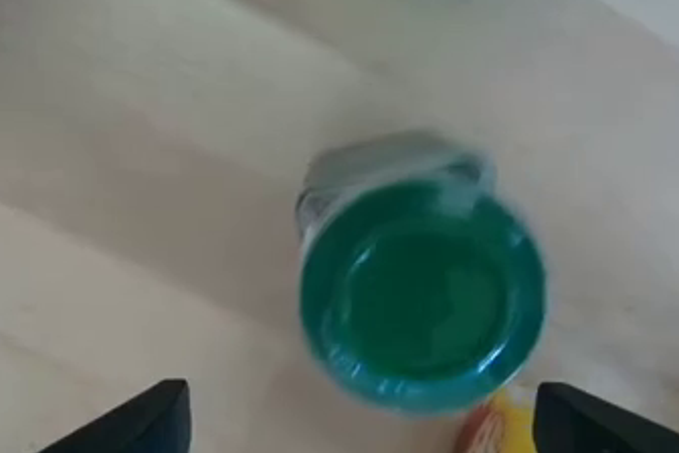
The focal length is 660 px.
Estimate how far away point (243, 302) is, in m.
0.231
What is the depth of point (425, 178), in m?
0.114
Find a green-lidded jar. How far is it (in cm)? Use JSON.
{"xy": [421, 304], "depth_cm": 11.5}
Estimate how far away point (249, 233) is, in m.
0.224
